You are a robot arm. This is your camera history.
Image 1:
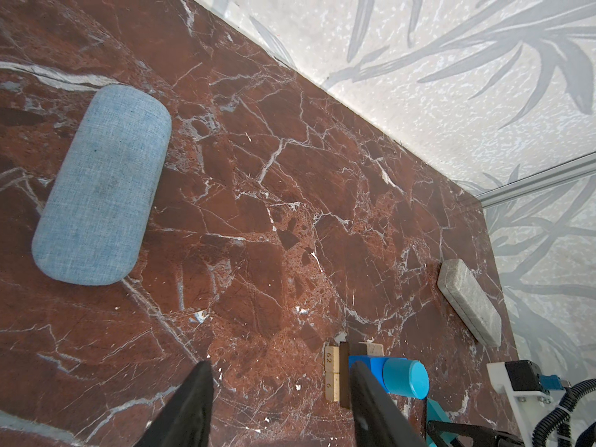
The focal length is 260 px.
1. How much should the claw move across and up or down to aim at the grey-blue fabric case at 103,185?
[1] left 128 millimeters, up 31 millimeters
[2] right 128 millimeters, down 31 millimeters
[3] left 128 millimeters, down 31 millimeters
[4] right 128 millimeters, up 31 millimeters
[1]
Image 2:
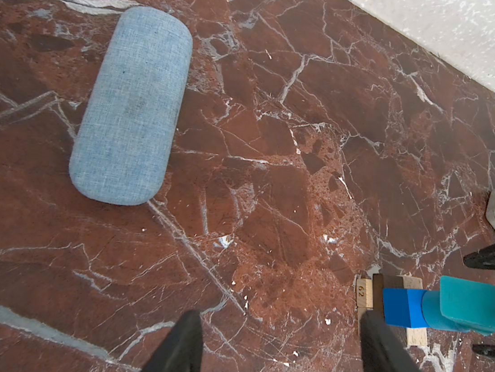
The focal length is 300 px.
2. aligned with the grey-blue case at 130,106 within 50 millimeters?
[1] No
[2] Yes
[1]
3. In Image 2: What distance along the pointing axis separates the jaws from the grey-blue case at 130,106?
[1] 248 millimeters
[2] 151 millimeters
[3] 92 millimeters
[2]
